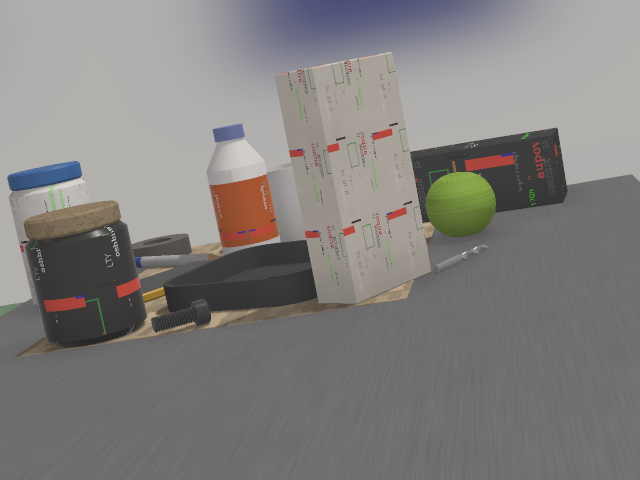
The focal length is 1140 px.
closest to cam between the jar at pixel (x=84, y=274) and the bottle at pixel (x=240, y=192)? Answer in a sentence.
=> From the camera's viewpoint, the closer of the jar at pixel (x=84, y=274) and the bottle at pixel (x=240, y=192) is the jar.
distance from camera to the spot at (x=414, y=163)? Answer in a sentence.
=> From where the picture was taken, the spot at (x=414, y=163) is about 111.9cm away.
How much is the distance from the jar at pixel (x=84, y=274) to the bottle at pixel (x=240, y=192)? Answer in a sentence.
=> The bottle at pixel (x=240, y=192) lies at a distance from the jar at pixel (x=84, y=274) of about 28.1cm.
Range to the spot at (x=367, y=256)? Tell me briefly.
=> The spot at (x=367, y=256) is at a depth of 82.7cm.
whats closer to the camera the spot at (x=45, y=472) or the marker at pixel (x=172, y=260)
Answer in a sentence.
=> Of the spot at (x=45, y=472) and the marker at pixel (x=172, y=260), the shallower in depth is the spot at (x=45, y=472).
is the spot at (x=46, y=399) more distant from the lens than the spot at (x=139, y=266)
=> No
